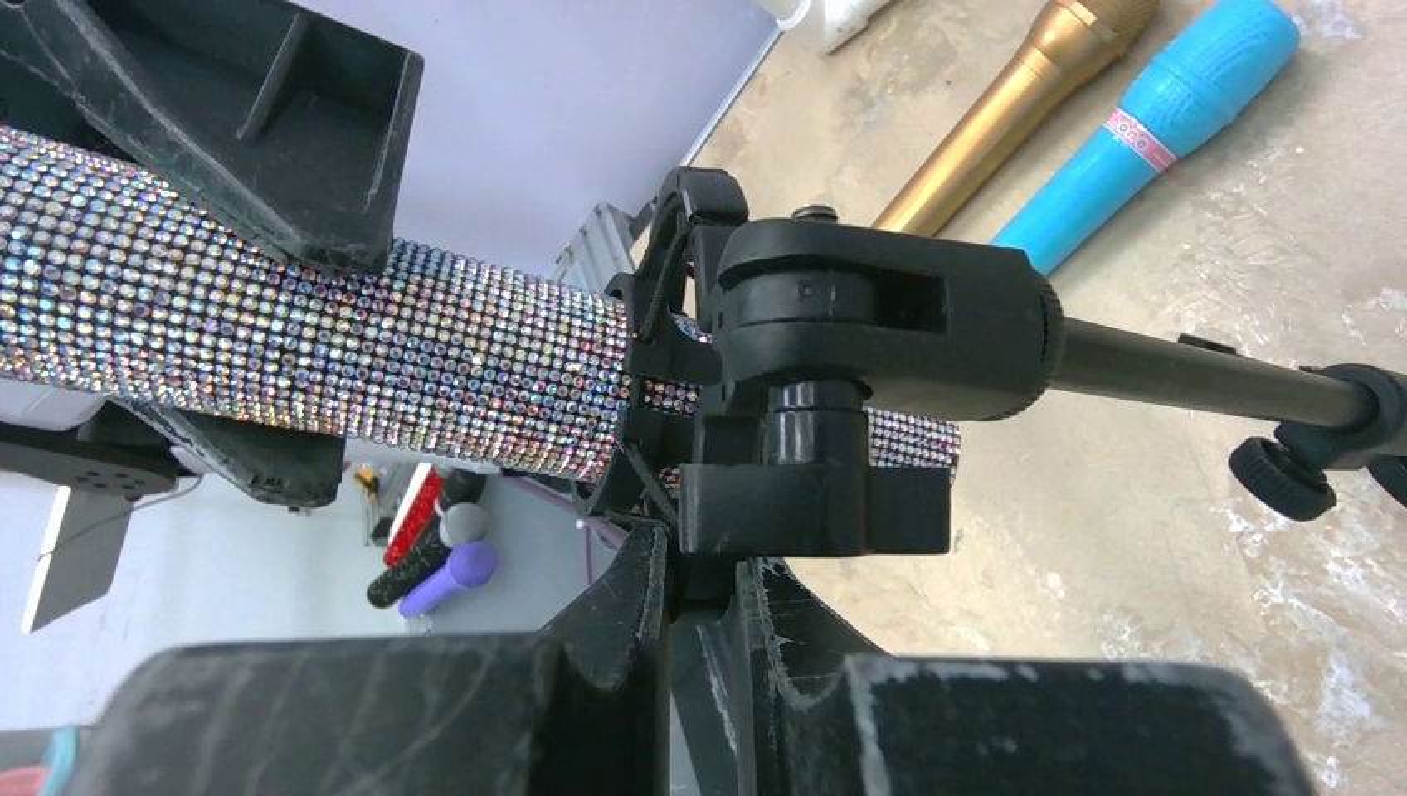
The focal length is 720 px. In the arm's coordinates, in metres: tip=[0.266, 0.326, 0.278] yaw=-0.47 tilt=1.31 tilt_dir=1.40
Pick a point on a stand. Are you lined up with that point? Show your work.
Stand: pixel (856, 315)
Where the gripper would land if it went straight down: (1154, 610)
Error right in the picture ≈ 0.055 m (as if seen from straight overhead; perspective puts the point's pixel left of the landing spot)
Error up in the picture ≈ 0.021 m
Picture right, in the arm's axes = (cos(yaw), sin(yaw)) = (cos(-0.47), sin(-0.47)) = (0.892, -0.453)
Picture up, in the arm's axes = (-sin(yaw), cos(yaw)) = (0.453, 0.892)
Move = error right × picture right + error up × picture up = 0.055 × (0.892, -0.453) + 0.021 × (0.453, 0.892) = (0.059, -0.006) m
Target = tip + move = (0.266, 0.326) + (0.059, -0.006) = (0.325, 0.320) m
Length of the move = √(0.059² + (-0.006)²) = 0.059 m
Lined up (within 0.02 m)? 0.059 ≥ 0.02, so no
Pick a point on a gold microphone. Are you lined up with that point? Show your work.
Gold microphone: pixel (1082, 33)
Where the gripper would land if it went straight down: (1154, 610)
Error right in the picture ≈ 0.038 m (as if seen from straight overhead; perspective puts the point's pixel left of the landing spot)
Error up in the picture ≈ 0.269 m
Picture right, in the arm's axes = (cos(yaw), sin(yaw)) = (cos(-0.47), sin(-0.47)) = (0.892, -0.453)
Picture up, in the arm's axes = (-sin(yaw), cos(yaw)) = (0.453, 0.892)
Move = error right × picture right + error up × picture up = 0.038 × (0.892, -0.453) + 0.269 × (0.453, 0.892) = (0.156, 0.223) m
Target = tip + move = (0.266, 0.326) + (0.156, 0.223) = (0.422, 0.549) m
Length of the move = √(0.156² + 0.223²) = 0.272 m
Lined up (within 0.02 m)? 0.272 ≥ 0.02, so no
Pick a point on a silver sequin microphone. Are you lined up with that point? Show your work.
Silver sequin microphone: pixel (447, 357)
Where the gripper would land if it went straight down: (1154, 610)
Error right in the picture ≈ -0.004 m
Error up in the picture ≈ 0.023 m
Picture right, in the arm's axes = (cos(yaw), sin(yaw)) = (cos(-0.47), sin(-0.47)) = (0.892, -0.453)
Picture up, in the arm's axes = (-sin(yaw), cos(yaw)) = (0.453, 0.892)
Move = error right × picture right + error up × picture up = -0.004 × (0.892, -0.453) + 0.023 × (0.453, 0.892) = (0.007, 0.022) m
Target = tip + move = (0.266, 0.326) + (0.007, 0.022) = (0.273, 0.348) m
Length of the move = √(0.007² + 0.022²) = 0.023 m
Lined up (within 0.02 m)? 0.023 ≥ 0.02, so no
